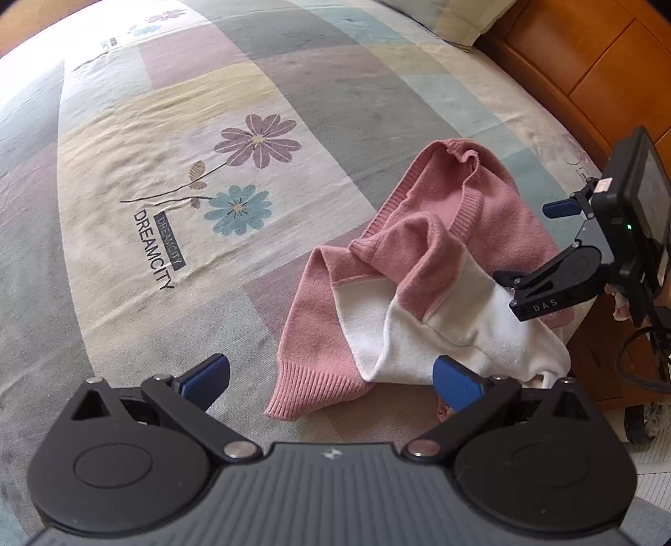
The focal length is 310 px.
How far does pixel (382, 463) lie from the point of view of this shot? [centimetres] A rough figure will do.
5 centimetres
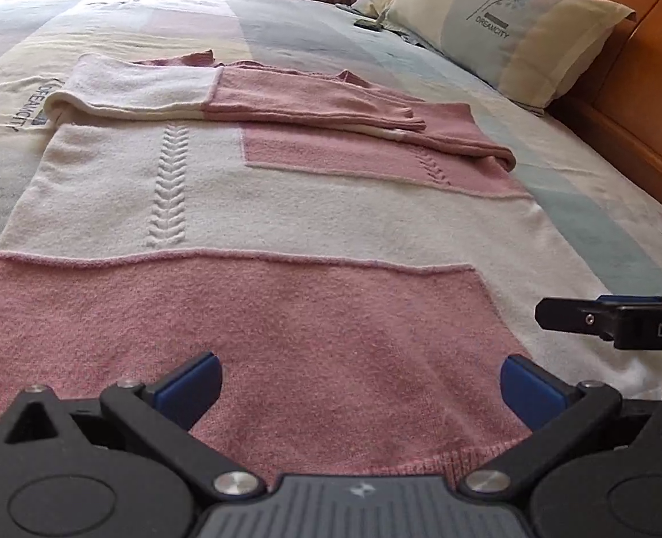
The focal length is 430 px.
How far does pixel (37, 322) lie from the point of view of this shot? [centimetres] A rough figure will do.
16 centimetres
